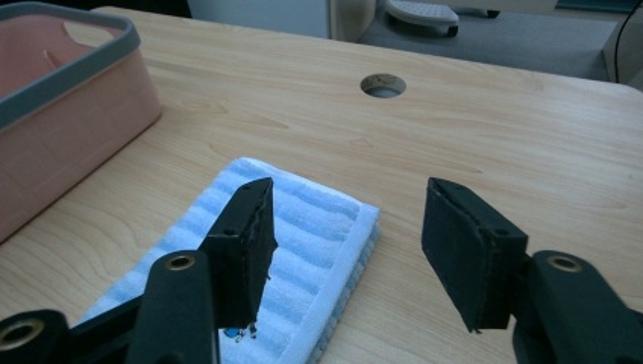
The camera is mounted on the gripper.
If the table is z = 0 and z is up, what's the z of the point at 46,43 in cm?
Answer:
Around 5.0cm
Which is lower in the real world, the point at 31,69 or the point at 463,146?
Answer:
The point at 463,146
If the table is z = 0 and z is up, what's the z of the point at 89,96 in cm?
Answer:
Around 6.1cm
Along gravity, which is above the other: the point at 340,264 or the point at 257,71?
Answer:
The point at 340,264
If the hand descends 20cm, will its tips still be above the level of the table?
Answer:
No
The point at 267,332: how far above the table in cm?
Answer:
Around 1.7cm
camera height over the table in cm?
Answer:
Around 19.6cm
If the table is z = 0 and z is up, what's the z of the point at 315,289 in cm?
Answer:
Around 2.0cm
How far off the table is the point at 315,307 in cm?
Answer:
Around 2.1cm
